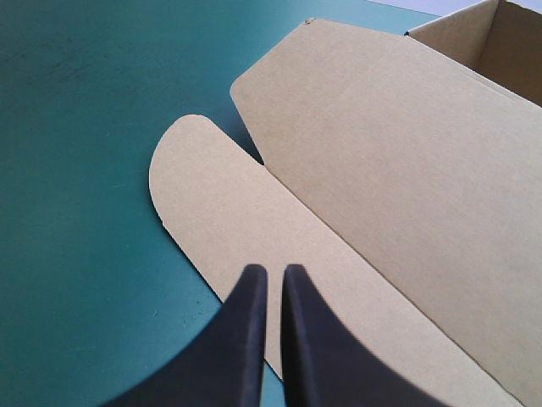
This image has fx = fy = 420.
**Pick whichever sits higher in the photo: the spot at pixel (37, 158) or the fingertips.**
the spot at pixel (37, 158)

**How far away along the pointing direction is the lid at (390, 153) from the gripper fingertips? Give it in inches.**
approx. 9.1 inches

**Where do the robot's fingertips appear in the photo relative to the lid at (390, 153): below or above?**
below

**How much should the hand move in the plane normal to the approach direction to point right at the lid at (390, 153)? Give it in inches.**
right 3.9 inches, then down 1.0 inches

